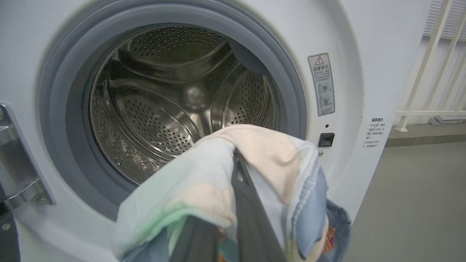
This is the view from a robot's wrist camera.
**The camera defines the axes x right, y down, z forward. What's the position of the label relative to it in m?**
0.112, -0.081, 0.228

